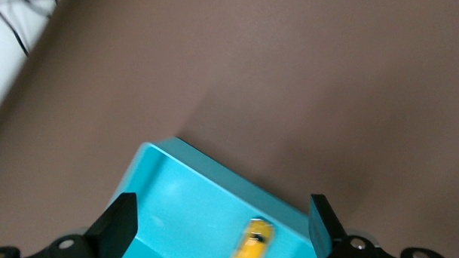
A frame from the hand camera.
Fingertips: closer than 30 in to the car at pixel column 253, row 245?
yes
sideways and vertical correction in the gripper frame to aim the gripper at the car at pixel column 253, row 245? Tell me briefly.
Shift 28 mm right and 246 mm down.
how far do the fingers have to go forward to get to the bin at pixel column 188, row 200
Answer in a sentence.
Depth-wise, along the approach, the bin at pixel column 188, row 200 lies in front of the fingers by 369 mm.
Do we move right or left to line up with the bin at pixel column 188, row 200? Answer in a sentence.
To bring the tool in line with the bin at pixel column 188, row 200, nudge it left.
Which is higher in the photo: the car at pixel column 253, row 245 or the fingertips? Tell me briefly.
The fingertips are higher in the photo.
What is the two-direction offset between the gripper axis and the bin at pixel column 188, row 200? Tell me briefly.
Move the gripper 93 mm left and 178 mm down.
